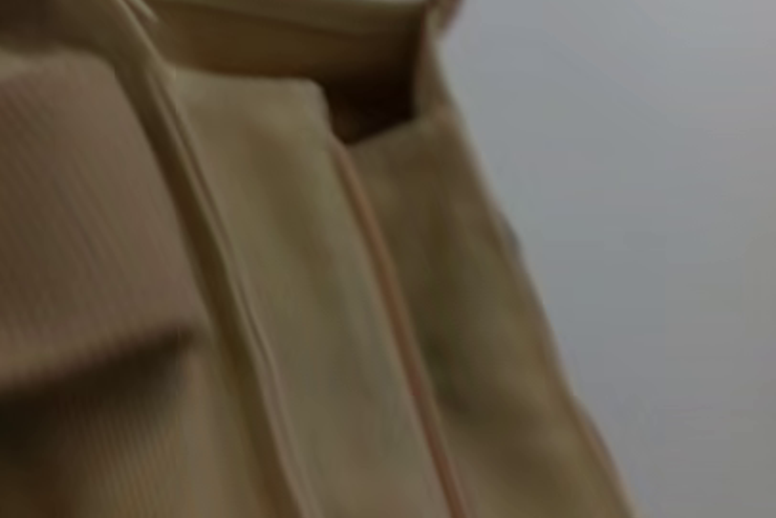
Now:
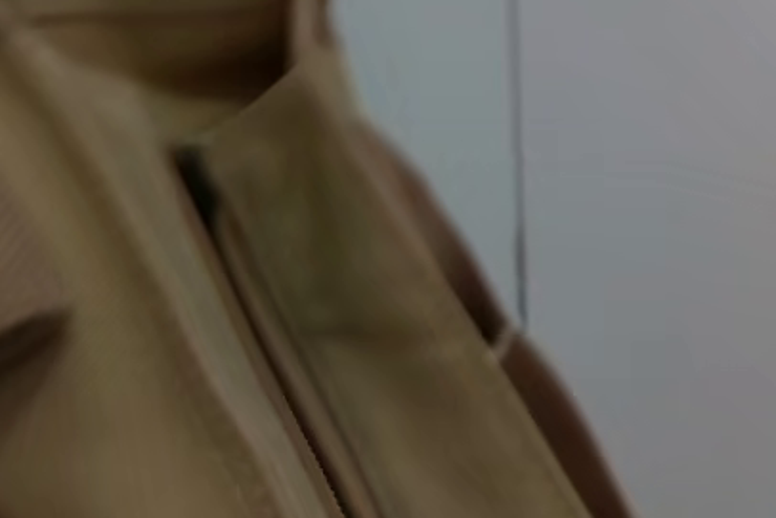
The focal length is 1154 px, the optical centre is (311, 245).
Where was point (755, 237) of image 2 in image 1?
[642, 284]
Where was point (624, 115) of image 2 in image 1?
[501, 170]
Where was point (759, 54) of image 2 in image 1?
[633, 103]
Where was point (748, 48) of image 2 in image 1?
[621, 98]
